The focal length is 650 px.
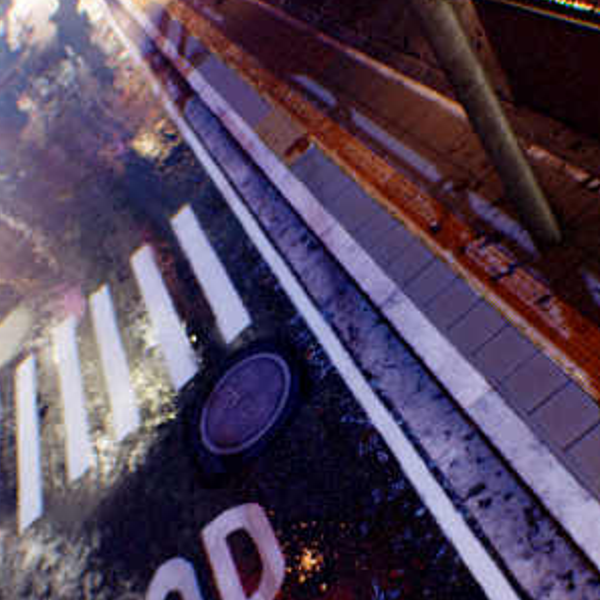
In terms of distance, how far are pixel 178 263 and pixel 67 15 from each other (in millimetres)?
19609

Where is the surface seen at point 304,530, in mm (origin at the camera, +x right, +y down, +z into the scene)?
(35, 1675, 4489)

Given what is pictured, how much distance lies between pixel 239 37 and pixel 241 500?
27.6 ft

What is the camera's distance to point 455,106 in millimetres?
6222

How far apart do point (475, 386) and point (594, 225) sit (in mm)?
1371

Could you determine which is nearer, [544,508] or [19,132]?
[544,508]

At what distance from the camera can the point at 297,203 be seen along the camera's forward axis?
695cm

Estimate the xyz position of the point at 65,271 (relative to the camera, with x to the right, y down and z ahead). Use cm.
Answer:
(-351, -33, 1058)

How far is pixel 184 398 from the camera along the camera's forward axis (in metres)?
6.47

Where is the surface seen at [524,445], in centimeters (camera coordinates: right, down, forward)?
(132, 85, 358)

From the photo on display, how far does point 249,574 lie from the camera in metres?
4.55

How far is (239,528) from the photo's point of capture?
491cm

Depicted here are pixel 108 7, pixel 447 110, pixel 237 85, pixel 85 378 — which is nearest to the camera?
pixel 447 110

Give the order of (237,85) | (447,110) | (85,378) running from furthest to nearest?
(237,85) > (85,378) > (447,110)

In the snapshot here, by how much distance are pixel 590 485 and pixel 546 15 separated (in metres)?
2.79

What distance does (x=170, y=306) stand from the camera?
7.81 m

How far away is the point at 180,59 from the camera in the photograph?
1259 centimetres

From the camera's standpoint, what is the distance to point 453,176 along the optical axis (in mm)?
5588

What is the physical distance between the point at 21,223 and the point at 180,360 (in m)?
8.06

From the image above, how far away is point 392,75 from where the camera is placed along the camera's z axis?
24.1 ft

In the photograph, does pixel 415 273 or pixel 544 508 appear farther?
pixel 415 273

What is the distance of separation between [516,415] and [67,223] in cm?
983

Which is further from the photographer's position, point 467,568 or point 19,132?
point 19,132
